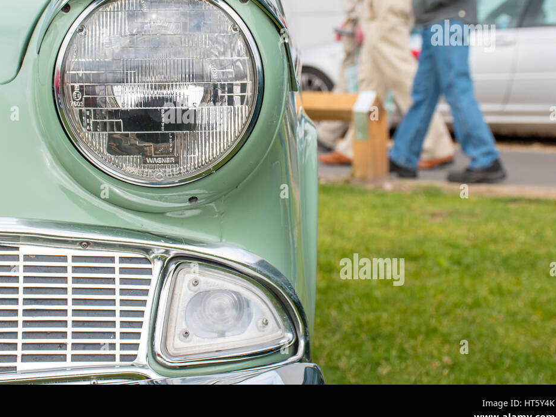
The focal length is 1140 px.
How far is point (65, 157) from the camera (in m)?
0.981
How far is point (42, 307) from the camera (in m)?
0.975
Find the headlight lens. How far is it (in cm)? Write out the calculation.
Location: (157, 83)
Edges: (60, 114), (255, 52)
Span in the image = sqrt((255 - 60)**2 + (114 - 52)**2) = 205 px
Real span ~ 17.4 cm
Distance from the camera = focal length * real span / span in the image = 1140 * 17.4 / 205 = 96.8 cm
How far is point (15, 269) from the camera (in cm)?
97.2
